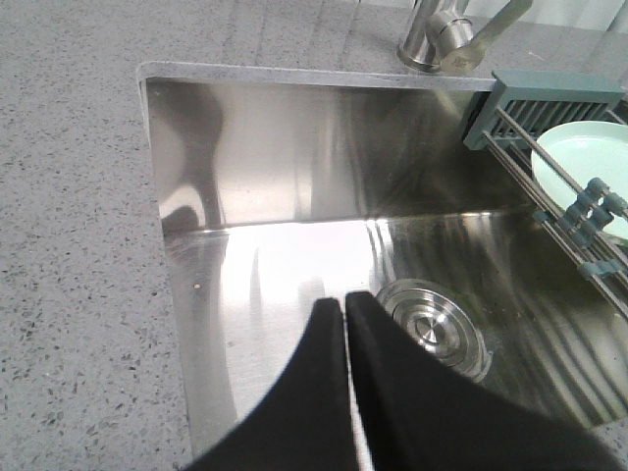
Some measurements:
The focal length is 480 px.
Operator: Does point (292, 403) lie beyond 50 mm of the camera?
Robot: Yes
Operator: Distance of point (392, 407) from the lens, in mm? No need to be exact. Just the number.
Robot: 69
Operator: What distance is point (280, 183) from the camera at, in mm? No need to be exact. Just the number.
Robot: 522
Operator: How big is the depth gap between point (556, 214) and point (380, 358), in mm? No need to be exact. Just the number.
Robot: 379
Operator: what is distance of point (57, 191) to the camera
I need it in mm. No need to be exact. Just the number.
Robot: 261
